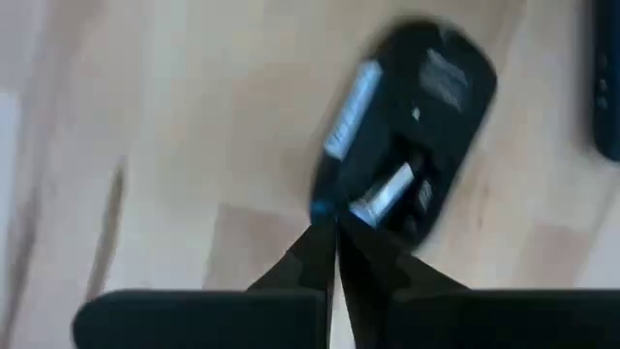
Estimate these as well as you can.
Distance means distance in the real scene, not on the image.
Operator: Find the distance between the spot at [56, 79] and the spot at [438, 72].
Robot: approximately 0.167 meters
Operator: Find the distance between the spot at [233, 180] and the spot at [521, 81].
Robot: approximately 0.162 meters
Operator: Find the distance between the spot at [174, 17] and the spot at [426, 244].
Robot: approximately 0.170 meters
Operator: Has the spot at [174, 17] got more than 0.08 meters of space between it and the camera?
Robot: yes
Operator: Is it the case that the spot at [521, 81] is closer to the camera than the spot at [612, 267]?
Robot: yes
Operator: What's the depth of the spot at [426, 244] in this frame?
Robot: approximately 0.177 meters
